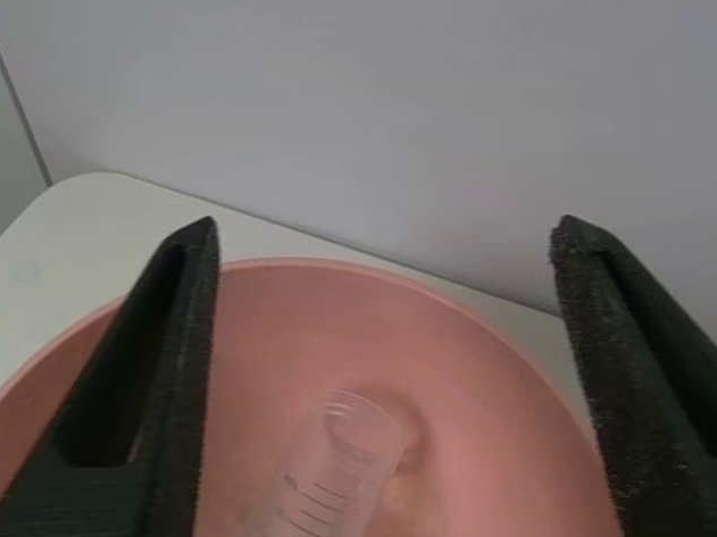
### Checking: how far is the surface at <527, 434> from the surface at <272, 218>?
156 millimeters

### Which is closer to where the photo was taken from, the surface at <318, 375> or the surface at <533, 324>?
the surface at <318, 375>

### In three-dimensional space, how far apart are the surface at <533, 324> and the surface at <267, 179>?
117 millimeters

### When you look at this photo, can you tell me which of the two, the surface at <458, 437> or the surface at <272, 218>, is positioned farther away from the camera that took it?
the surface at <272, 218>

### Compare the depth of the surface at <267, 179> and the surface at <527, 434>. Which is farther?
the surface at <267, 179>

### Find the depth of the surface at <383, 301>.
201 millimeters

### Based on this photo, what's the distance between the surface at <318, 375> and the surface at <383, 301>?
33 millimeters

